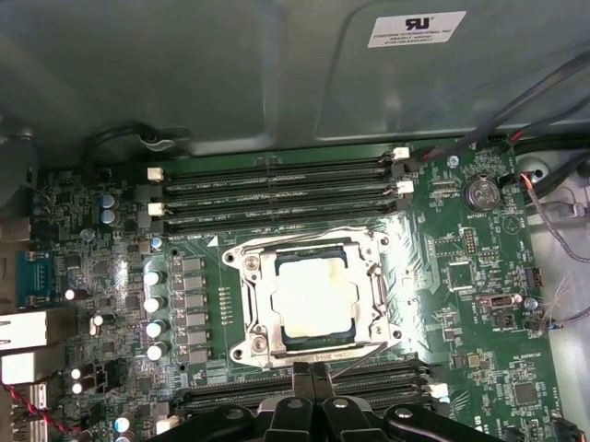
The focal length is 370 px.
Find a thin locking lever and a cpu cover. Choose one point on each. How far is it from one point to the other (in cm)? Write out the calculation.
Thin locking lever: at (356, 362), depth ≈ 21.1 cm
Cpu cover: at (375, 296), depth ≈ 21.3 cm
Difference across the image ≈ 3.9 cm
Depth difference = 21.3 - 21.1 = 0.2 cm
Total distance = sqrt(difference across the image^2 + depth difference^2) = sqrt(3.9^2 + 0.2^2) = 3.9 cm
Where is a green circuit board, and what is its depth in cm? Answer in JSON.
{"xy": [480, 305], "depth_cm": 22.2}
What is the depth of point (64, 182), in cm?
21.6
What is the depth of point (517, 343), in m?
0.22
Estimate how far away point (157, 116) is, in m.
0.18
